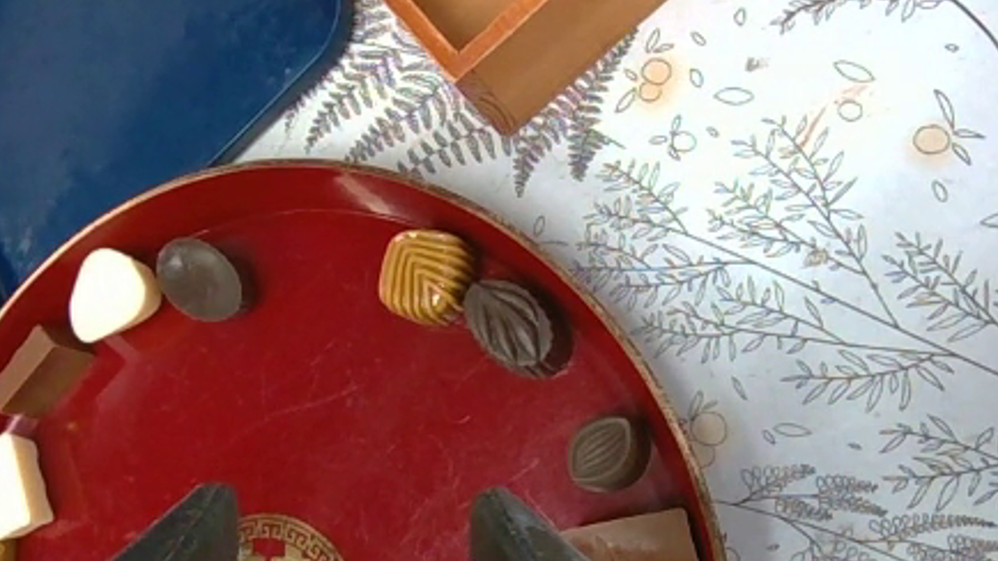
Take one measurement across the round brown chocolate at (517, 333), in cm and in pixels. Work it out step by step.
Actual size ≈ 3.2 cm
Endpoints: (484, 284), (544, 373)
Size in the image = √((544 - 484)² + (373 - 284)²) = 107 px
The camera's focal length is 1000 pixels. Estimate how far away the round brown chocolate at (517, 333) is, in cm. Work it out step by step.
Distance = focal length · actual size / size in the image = 1000 · 3.2 / 107 = 29.9 cm
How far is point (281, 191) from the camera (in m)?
0.34
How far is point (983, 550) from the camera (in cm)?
25.0
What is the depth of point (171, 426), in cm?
36.0
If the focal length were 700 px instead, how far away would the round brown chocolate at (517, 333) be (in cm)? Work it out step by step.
Distance = focal length · actual size / size in the image = 700 · 3.2 / 107 = 20.9 cm
